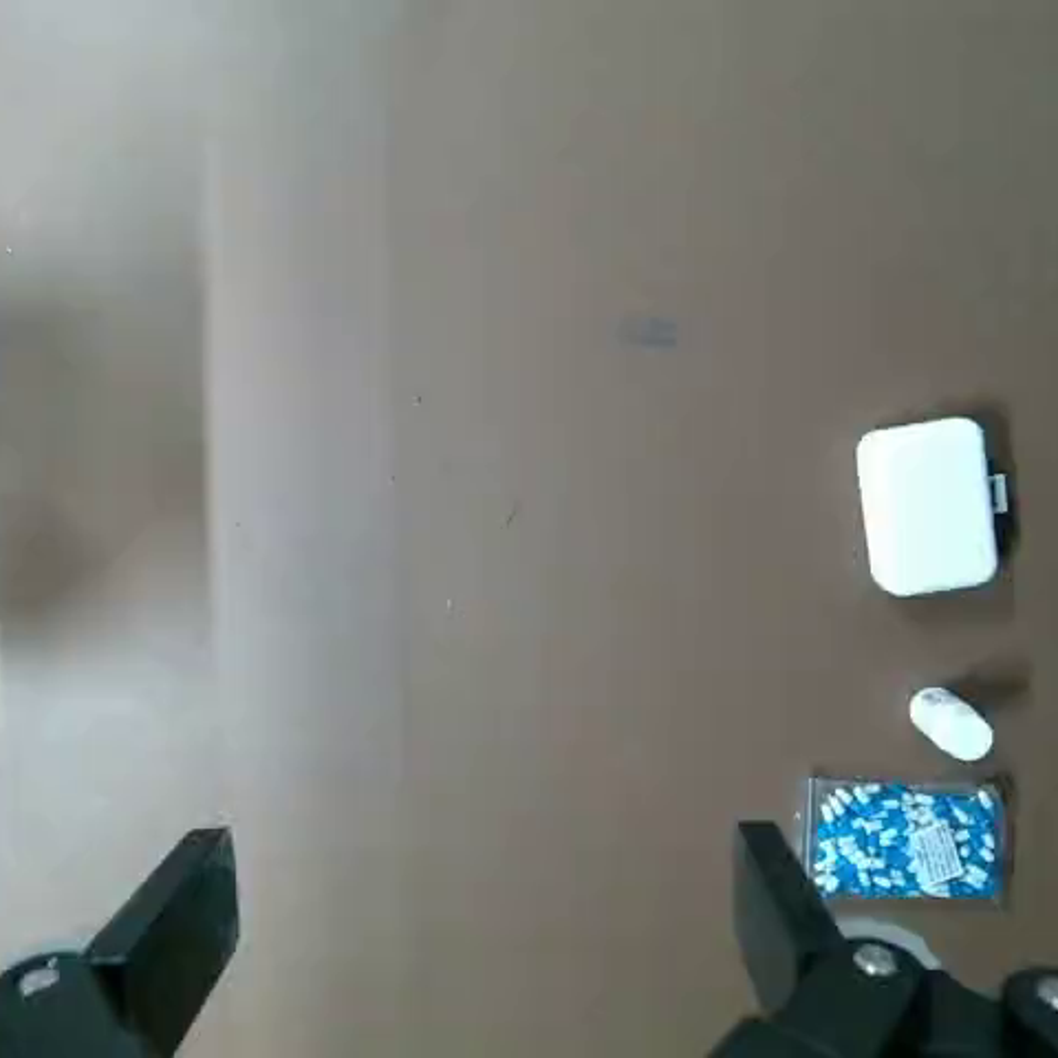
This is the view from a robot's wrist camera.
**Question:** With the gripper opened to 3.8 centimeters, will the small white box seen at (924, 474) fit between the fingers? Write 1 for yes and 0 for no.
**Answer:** 0

